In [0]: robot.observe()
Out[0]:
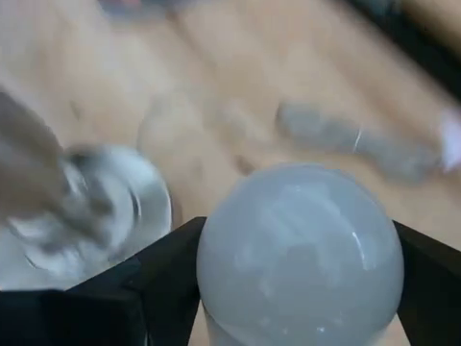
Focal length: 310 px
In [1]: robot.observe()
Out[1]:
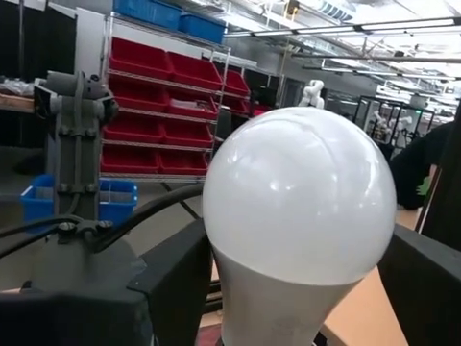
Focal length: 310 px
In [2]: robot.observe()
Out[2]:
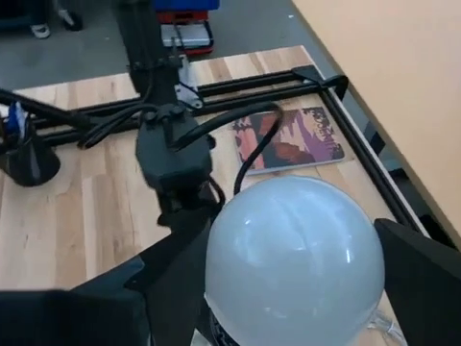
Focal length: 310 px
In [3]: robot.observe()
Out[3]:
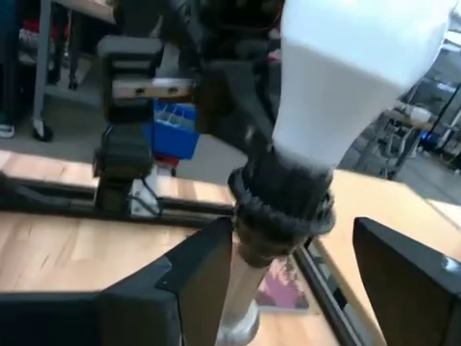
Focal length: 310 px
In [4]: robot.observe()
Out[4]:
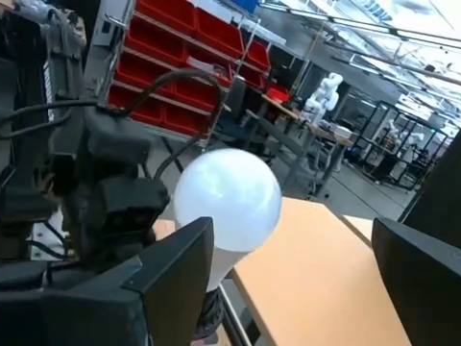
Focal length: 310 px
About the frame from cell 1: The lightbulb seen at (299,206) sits 2.9 centimeters from the gripper's fingertips.
